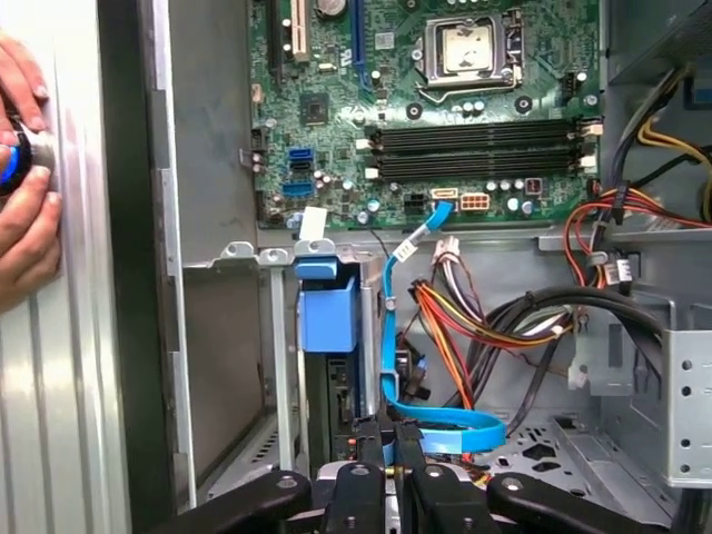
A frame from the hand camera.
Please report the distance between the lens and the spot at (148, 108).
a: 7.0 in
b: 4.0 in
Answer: a
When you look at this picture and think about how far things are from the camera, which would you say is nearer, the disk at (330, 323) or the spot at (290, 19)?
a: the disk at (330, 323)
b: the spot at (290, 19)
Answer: a
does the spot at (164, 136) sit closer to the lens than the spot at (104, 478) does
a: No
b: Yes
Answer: b
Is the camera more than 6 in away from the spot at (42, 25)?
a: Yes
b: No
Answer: a
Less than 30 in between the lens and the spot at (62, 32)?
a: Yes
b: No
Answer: a
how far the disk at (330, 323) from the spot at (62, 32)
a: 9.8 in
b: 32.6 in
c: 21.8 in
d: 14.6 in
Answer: d
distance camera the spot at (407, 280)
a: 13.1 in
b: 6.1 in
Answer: a
